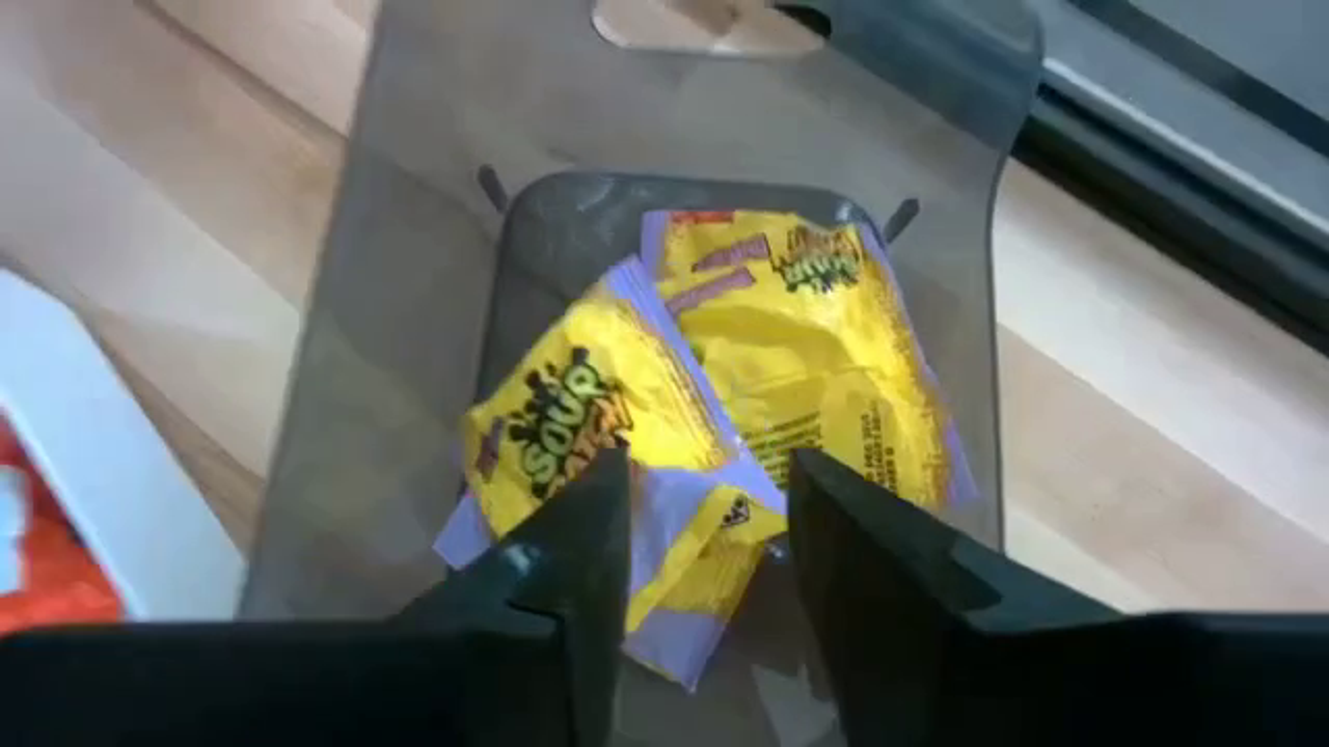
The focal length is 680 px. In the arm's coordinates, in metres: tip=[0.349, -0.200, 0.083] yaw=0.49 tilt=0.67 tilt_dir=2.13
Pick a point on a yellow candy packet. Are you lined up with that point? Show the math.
Yellow candy packet: at (611, 391)
Where the gripper would land if lowered straight down: (719, 511)
Error right in the picture: about -0.023 m
Error up in the picture: about 0.026 m
Picture right, in the arm's axes = (cos(yaw), sin(yaw)) = (cos(0.49), sin(0.49)) = (0.882, 0.471)
Picture up, in the arm's axes = (-sin(yaw), cos(yaw)) = (-0.471, 0.882)
Move = error right * picture right + error up * picture up = -0.023 * (0.882, 0.471) + 0.026 * (-0.471, 0.882) = (-0.033, 0.012) m
New position = tip + move = (0.349, -0.200) + (-0.033, 0.012) = (0.316, -0.188) m
Length of the move = sqrt((-0.033)^2 + 0.012^2) = 0.035 m
Lined up (within 0.02 m)? 0.035 >= 0.02, so no
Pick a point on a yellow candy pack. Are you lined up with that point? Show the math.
Yellow candy pack: at (777, 289)
Where the gripper would land if lowered straight down: (719, 511)
Error right in the picture: about 0.015 m
Error up in the picture: about 0.053 m
Picture right, in the arm's axes = (cos(yaw), sin(yaw)) = (cos(0.49), sin(0.49)) = (0.882, 0.471)
Picture up, in the arm's axes = (-sin(yaw), cos(yaw)) = (-0.471, 0.882)
Move = error right * picture right + error up * picture up = 0.015 * (0.882, 0.471) + 0.053 * (-0.471, 0.882) = (-0.012, 0.054) m
New position = tip + move = (0.349, -0.200) + (-0.012, 0.054) = (0.337, -0.146) m
Length of the move = sqrt((-0.012)^2 + 0.054^2) = 0.055 m
Lined up (within 0.02 m)? 0.055 >= 0.02, so no
